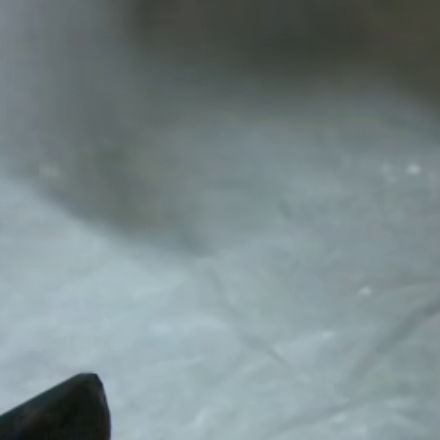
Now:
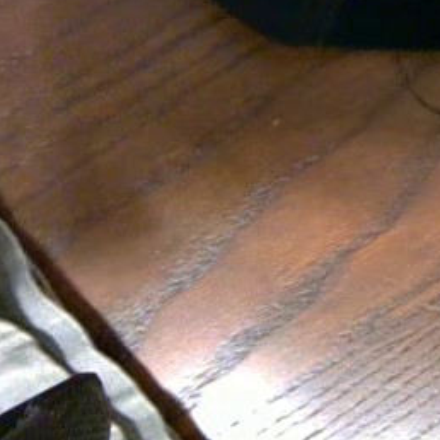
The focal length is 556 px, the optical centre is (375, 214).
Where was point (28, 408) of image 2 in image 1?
on the gripper
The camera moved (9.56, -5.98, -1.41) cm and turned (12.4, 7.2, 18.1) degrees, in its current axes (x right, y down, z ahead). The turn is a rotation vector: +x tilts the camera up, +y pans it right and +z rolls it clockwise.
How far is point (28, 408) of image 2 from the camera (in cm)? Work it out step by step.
In image 1: it moves with the camera, so can't triangulate
Estimated depth ≈ 7.9 cm
